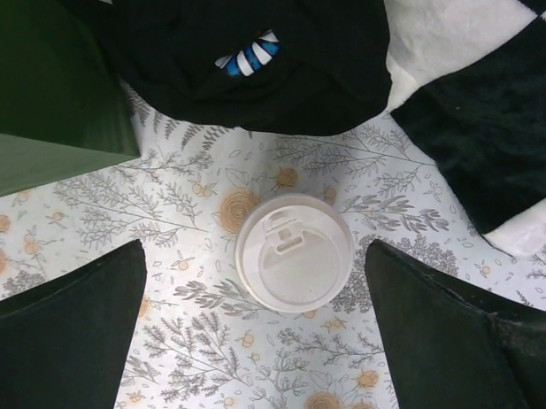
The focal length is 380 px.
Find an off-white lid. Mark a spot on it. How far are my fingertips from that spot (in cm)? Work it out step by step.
Where the fingertips would meet: at (254, 248), depth ~ 14.9 cm
Off-white lid: at (293, 247), depth ~ 27.5 cm
Ahead = object depth - fingertip depth = 27.5 - 14.9 = 12.6 cm
Right of the fingertips ~ 2.7 cm
Down from the fingertips ~ 1.5 cm
Distance = sqrt(ahead**2 + right**2 + down**2) = sqrt(12.6**2 + 2.7**2 + 1.5**2) = 13.0 cm
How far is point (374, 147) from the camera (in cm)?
37.0
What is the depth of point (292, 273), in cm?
27.7
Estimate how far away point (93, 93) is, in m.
0.28
